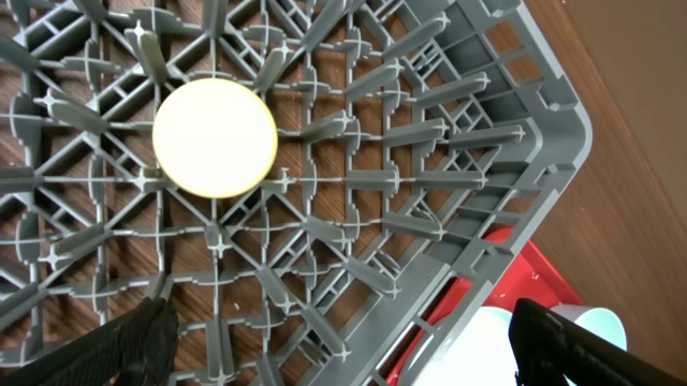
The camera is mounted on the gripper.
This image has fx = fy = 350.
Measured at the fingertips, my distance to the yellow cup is 11 centimeters.
